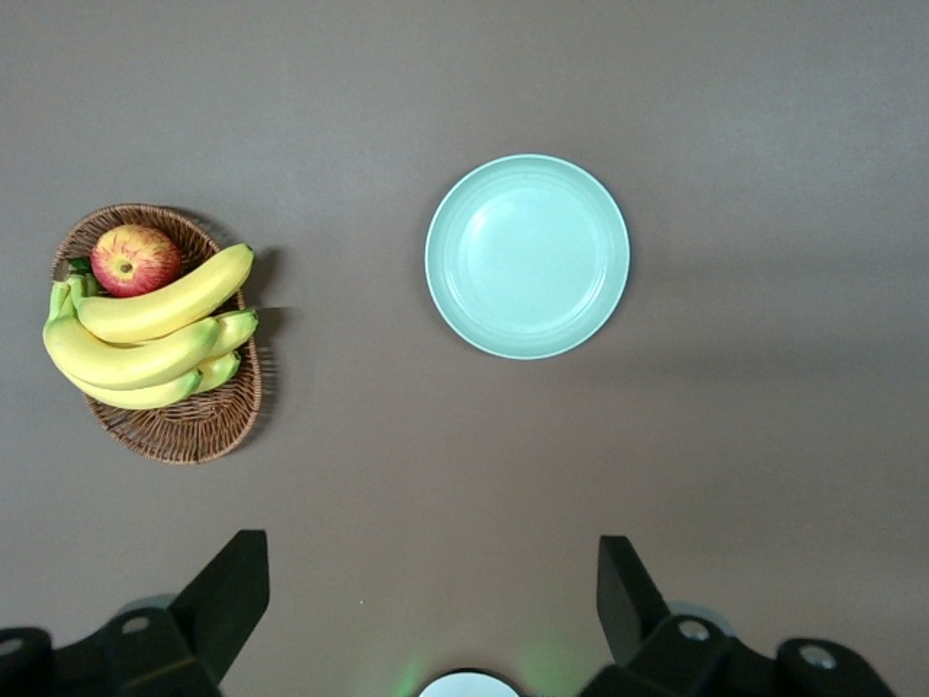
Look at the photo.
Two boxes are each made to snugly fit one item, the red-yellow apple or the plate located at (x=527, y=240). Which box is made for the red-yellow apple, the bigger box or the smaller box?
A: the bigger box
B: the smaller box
B
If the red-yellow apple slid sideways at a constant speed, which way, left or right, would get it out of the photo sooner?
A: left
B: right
A
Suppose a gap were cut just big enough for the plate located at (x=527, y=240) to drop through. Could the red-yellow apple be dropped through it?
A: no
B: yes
B
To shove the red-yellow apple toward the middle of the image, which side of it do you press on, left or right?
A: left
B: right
A
